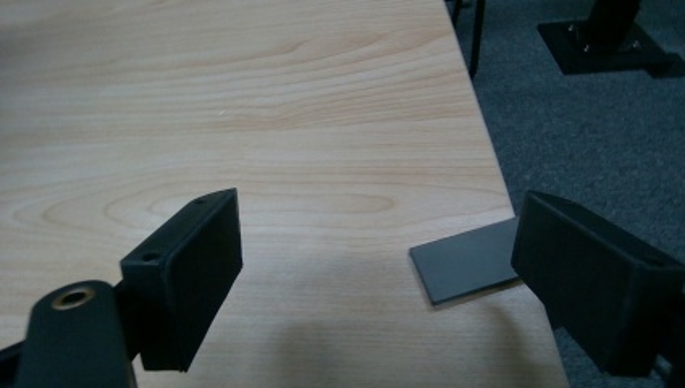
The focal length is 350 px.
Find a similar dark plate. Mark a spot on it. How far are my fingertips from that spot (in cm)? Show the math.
Where the fingertips would meet: pixel (369, 220), depth ≈ 11.2 cm
Similar dark plate: pixel (464, 261), depth ≈ 11.8 cm
Ahead = object depth − fingertip depth = 11.8 − 11.2 = 0.6 cm
Right of the fingertips ≈ 3.3 cm
Down from the fingertips ≈ 1.4 cm
Straight-line distance = √(ahead² + right² + down²) = √(0.6² + 3.3² + 1.4²) = 3.6 cm
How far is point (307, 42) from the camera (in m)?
0.225
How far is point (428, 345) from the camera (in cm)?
10.6
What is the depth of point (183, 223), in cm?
7.6
